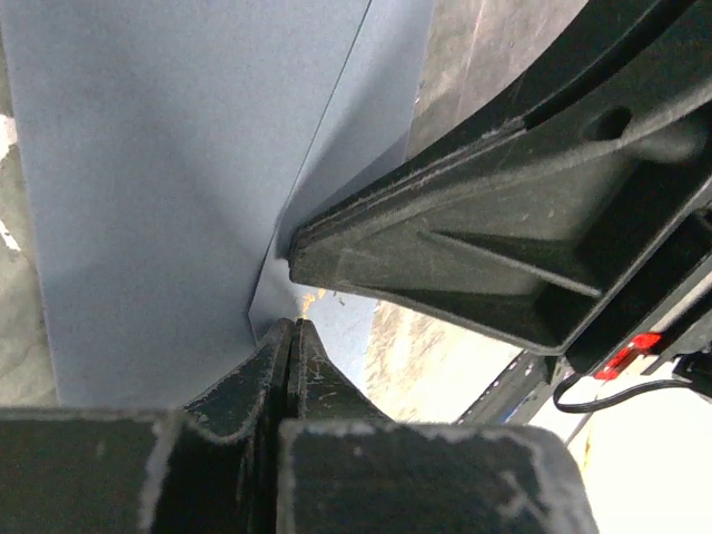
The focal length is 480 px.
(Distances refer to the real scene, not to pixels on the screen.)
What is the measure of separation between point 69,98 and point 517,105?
101mm

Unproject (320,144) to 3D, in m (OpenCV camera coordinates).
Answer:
(-0.010, -0.034, 0.133)

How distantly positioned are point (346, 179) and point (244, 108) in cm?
4.4

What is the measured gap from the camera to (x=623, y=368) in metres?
0.14

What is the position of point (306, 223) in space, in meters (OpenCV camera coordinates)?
(-0.015, -0.013, 0.141)

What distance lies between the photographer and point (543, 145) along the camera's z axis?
110mm

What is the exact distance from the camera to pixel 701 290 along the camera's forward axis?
12.0cm

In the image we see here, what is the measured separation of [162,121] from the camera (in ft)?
0.32

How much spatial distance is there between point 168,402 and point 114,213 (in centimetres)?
5.9

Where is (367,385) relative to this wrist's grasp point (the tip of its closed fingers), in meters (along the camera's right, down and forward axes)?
(0.024, 0.033, 0.061)

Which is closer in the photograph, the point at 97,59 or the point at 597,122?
the point at 97,59

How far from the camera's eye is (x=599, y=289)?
0.13 m

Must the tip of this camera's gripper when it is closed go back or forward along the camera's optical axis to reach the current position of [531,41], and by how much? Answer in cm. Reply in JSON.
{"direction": "forward", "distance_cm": 4.2}

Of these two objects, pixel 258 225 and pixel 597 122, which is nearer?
pixel 597 122

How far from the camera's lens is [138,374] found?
11.8cm

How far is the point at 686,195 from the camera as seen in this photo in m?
0.11

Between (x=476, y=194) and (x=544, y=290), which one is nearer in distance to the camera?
(x=476, y=194)

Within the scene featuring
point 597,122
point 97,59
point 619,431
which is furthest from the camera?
point 619,431

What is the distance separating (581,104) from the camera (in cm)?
11.0

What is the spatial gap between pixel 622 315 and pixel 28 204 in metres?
0.14

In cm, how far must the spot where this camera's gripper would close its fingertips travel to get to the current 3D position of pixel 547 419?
44.1

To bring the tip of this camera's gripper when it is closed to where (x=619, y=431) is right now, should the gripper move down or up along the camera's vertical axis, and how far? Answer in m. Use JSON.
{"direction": "down", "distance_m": 0.256}

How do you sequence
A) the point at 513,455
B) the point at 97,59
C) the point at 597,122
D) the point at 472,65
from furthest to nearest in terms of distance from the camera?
the point at 472,65 > the point at 597,122 > the point at 97,59 > the point at 513,455

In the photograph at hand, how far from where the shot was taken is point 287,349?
113mm

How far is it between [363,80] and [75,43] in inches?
2.99

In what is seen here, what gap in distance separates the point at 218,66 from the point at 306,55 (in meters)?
0.03

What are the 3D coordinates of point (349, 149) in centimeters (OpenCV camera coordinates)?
(-0.2, -3.4, 14.2)
